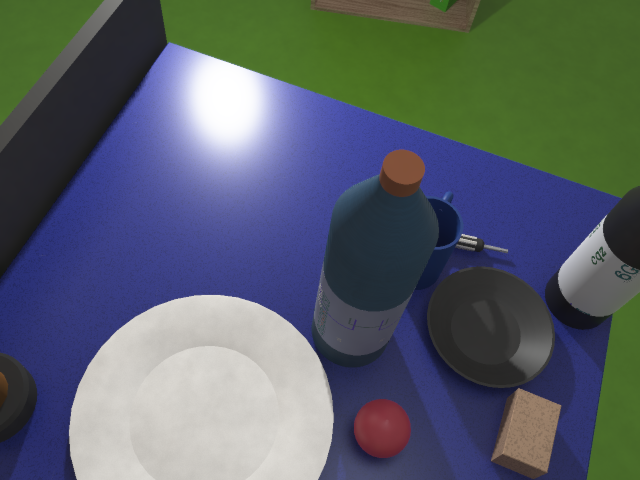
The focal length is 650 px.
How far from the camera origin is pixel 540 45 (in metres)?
2.229

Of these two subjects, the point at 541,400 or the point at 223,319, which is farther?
the point at 223,319

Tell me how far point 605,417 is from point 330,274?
131.7cm

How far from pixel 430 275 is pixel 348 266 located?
233 millimetres

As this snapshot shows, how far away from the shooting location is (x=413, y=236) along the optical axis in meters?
0.489

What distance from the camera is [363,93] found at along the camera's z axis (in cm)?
205.7

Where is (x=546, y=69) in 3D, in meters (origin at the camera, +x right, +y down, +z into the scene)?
(0.762, -0.574, 2.175)

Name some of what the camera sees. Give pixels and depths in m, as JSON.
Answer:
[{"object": "screwdriver", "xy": [475, 244], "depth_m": 0.774}, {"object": "ball", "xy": [382, 428], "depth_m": 0.618}]

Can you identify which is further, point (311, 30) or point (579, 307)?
point (311, 30)

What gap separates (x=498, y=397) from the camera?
70.0 centimetres

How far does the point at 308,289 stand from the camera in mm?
745

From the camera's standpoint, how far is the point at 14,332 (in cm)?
69.3

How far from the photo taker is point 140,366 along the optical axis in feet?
2.224

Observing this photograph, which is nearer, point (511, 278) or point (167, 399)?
point (167, 399)

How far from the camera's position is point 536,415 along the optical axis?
655 mm

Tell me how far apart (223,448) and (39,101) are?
0.416 meters

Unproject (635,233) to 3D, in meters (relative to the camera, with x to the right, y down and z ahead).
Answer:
(0.288, -0.006, 0.591)

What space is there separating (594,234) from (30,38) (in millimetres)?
1953
